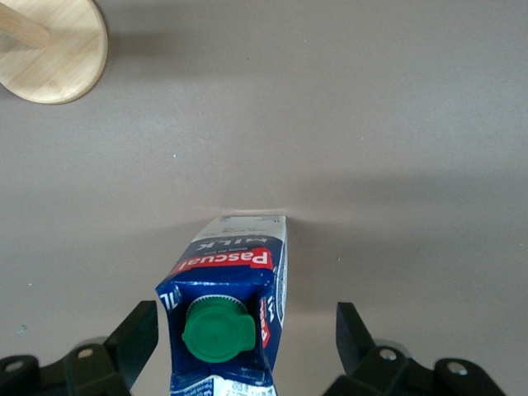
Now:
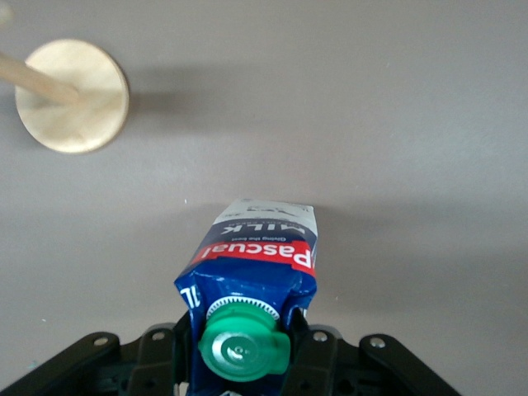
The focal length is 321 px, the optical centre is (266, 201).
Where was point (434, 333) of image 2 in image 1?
[442, 295]
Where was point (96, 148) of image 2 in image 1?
[74, 98]
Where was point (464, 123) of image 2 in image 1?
[484, 63]
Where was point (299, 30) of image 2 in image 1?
out of view
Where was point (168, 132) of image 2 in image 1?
[153, 78]
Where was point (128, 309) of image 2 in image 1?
[117, 272]
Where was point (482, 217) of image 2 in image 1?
[499, 170]
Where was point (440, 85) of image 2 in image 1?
[459, 19]
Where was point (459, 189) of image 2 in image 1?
[474, 139]
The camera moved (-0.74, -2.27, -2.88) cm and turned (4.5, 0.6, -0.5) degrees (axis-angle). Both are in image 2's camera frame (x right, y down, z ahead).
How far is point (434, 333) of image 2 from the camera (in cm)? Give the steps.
Match in image 1: (442, 295)
Lens distortion: small
Without the rotation = (442, 295) rotated by (-4.5, -0.6, 0.5) degrees = (441, 324)
Parallax in y = 324 - 333 = -9 px, too small to triangulate
Depth by eye ≈ 37.5 cm
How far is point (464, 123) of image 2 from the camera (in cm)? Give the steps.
Match in image 1: (484, 63)
Lens distortion: small
Without the rotation = (484, 63) rotated by (-4.5, -0.6, 0.5) degrees = (474, 95)
Parallax in y = 95 - 123 = -28 px
Pixels from centre = 95 - 201 = -106 px
Depth = (focal length * move down - pixels from centre * move ahead) / parallax = (321 * (-2.27) - (-106) * (-2.88)) / (-28) = (-728.67 - 305.28) / (-28) = -1033.95 / (-28) = 36.9 cm
